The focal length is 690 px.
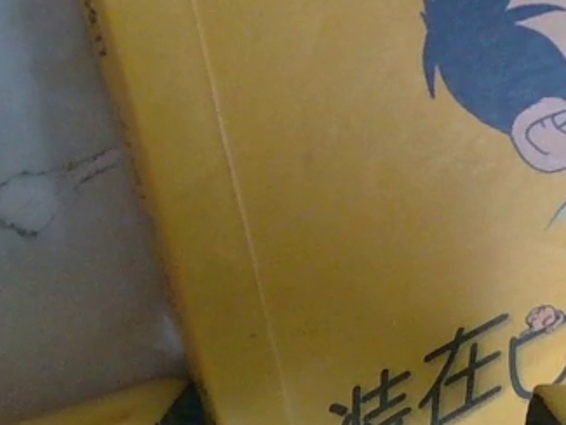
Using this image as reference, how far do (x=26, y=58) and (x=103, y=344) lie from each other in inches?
1.42

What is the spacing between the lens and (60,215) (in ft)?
0.269

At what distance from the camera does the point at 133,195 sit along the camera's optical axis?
85 mm

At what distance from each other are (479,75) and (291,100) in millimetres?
23

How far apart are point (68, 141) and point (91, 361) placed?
0.028 m

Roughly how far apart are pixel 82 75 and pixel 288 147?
0.024m

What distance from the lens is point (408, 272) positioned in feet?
0.289

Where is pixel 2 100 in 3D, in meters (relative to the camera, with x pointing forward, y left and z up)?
(0.075, 0.029, 0.012)

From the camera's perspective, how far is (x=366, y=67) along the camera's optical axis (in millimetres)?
75

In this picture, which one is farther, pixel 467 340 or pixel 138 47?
pixel 467 340

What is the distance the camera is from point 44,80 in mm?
76

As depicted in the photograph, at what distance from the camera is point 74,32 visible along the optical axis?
76mm

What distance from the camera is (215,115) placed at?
0.074m

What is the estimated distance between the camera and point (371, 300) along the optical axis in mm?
89

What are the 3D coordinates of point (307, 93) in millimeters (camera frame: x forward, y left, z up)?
(75, -3, 13)

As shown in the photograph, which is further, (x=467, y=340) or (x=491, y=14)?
(x=467, y=340)

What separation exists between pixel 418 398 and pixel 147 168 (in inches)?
2.02

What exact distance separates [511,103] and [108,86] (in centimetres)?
4.7

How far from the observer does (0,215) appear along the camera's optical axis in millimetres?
79

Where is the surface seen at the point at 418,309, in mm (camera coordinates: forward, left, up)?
(91, -18, -13)
